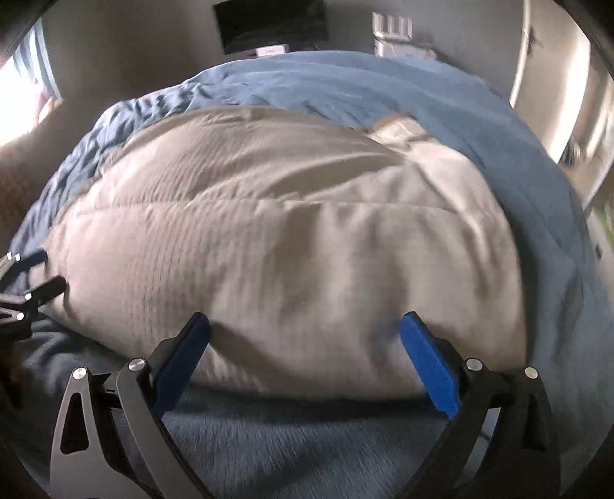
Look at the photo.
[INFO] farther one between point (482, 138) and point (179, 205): Point (482, 138).
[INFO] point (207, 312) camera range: 11 cm.
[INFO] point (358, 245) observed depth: 12 cm.
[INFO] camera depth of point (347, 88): 41 cm.
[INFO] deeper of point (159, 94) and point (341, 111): Point (159, 94).
